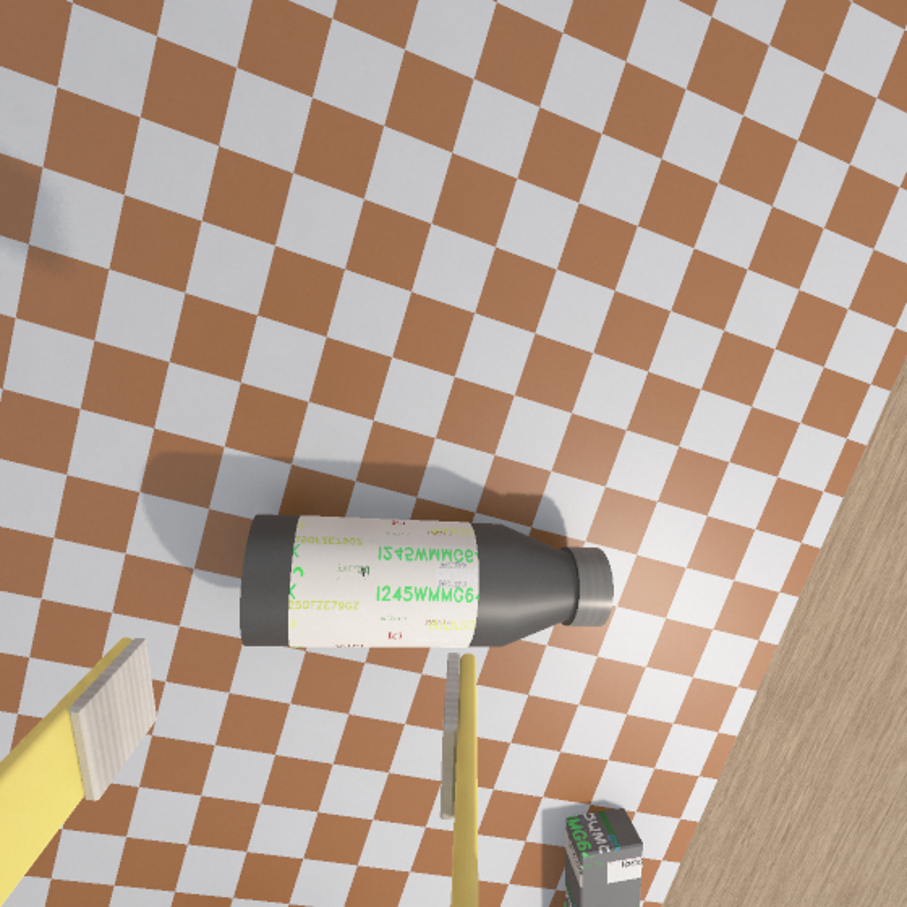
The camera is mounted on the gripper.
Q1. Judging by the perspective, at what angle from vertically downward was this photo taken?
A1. 15 deg

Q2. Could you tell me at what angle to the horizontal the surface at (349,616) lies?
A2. 5 deg

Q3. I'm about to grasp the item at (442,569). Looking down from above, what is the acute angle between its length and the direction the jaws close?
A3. 3 deg

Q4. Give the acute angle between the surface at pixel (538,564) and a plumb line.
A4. 38 deg

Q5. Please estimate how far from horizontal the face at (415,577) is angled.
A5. 29 deg

